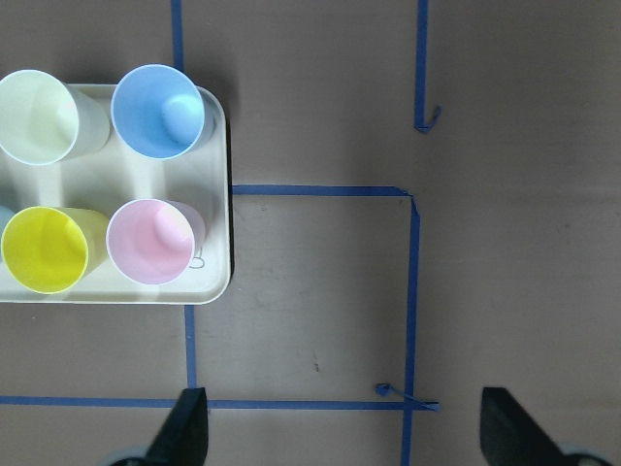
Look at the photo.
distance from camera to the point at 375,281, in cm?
About 48.0 centimetres from the camera.
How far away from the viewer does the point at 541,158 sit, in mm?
Its depth is about 459 millimetres.
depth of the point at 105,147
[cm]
It's about 45.6 centimetres away.
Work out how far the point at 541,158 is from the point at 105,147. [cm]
Just about 44.4 centimetres.
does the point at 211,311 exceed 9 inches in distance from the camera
Yes.
